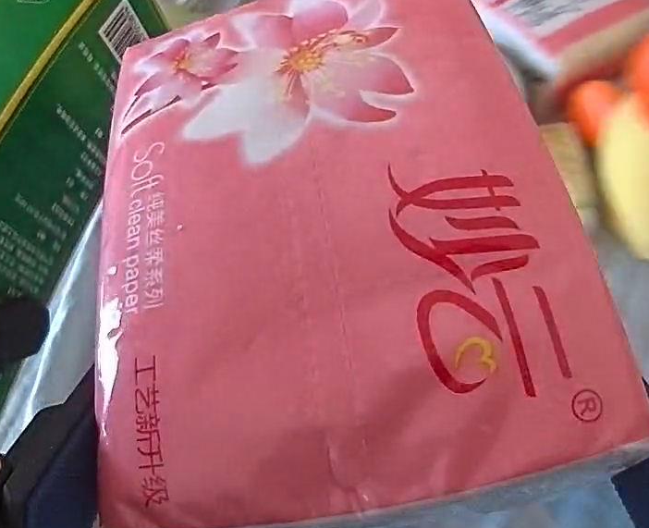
Comparing pixel <436, 41> with pixel <279, 497>, the nearer to the camera is pixel <279, 497>.
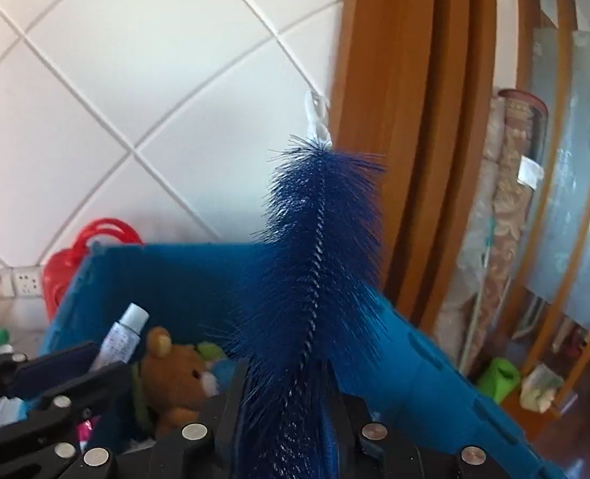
Comparing pixel <421, 460> with pixel <65, 214>, the nearer to the camera is pixel <421, 460>.
